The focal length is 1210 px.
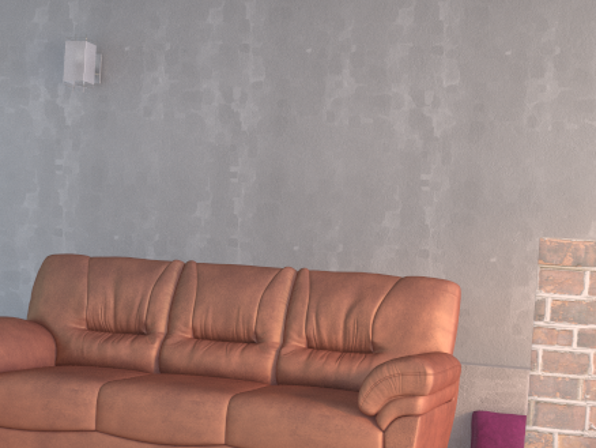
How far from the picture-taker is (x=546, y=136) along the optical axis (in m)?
6.14

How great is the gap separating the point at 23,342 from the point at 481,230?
2.37 meters

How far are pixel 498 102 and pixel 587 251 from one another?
3.81 metres

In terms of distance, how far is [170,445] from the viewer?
188 inches

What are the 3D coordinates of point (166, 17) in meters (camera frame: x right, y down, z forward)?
(-0.72, -1.13, 6.75)

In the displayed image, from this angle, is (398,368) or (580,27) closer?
(398,368)

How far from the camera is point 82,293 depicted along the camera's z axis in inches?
223

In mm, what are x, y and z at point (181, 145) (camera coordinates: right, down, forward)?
(-640, -430, 6690)

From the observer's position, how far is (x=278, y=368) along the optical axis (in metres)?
5.27

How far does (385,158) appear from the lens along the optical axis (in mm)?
6366

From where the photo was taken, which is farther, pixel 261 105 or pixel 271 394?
pixel 261 105

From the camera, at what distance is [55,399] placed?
4892mm

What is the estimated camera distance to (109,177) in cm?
680

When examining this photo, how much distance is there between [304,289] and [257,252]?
1.13 metres

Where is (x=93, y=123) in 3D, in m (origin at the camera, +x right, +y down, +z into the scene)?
(-1.15, -0.56, 6.85)

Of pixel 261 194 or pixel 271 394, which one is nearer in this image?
pixel 271 394

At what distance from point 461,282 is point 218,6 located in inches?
79.0

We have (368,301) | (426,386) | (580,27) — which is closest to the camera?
(426,386)

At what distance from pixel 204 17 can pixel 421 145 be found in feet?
4.60

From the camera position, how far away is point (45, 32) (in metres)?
6.96

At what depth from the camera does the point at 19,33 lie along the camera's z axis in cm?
700

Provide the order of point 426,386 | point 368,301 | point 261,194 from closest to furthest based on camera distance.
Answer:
point 426,386, point 368,301, point 261,194

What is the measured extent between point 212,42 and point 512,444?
2.69 meters
